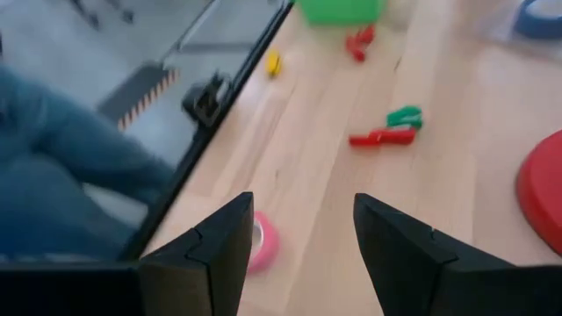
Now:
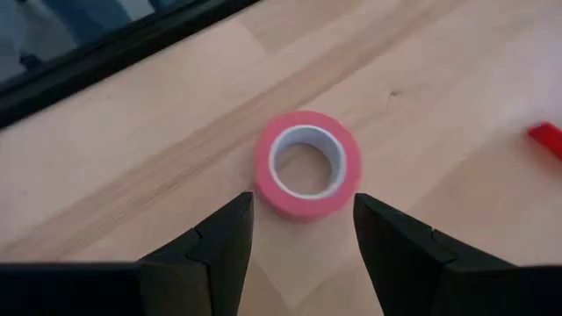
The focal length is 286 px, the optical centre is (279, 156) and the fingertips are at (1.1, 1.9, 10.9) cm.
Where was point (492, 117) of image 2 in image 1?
[331, 146]
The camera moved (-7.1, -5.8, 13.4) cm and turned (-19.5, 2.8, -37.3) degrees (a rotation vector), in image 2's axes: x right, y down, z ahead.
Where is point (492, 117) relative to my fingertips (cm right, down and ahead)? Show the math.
Same point in image 1: (331, 146)
Lens distortion: small
With the camera's turn undone = (331, 146) rotated by (19.5, -2.8, 37.3) degrees = (347, 83)
Parallax in x = 347 − 492 = -145 px
Pixels from centre = 347 − 279 = 68 px
Depth = (focal length × move right − pixels from centre × move ahead) ÷ parallax = (286 × (-7.1) − 68 × 13.4) ÷ (-145) = (-2030.6 − 911.2) ÷ (-145) = -2941.8 ÷ (-145) = 20.3 cm
Right of the camera ≈ 15.3 cm
Down from the camera ≈ -2.9 cm
Offset = (right, down, depth) − fingertips = (15.3, -2.9, 20.3) − (1.1, 1.9, 10.9) = (14.2, -4.8, 9.4) cm
Between the fingers? no
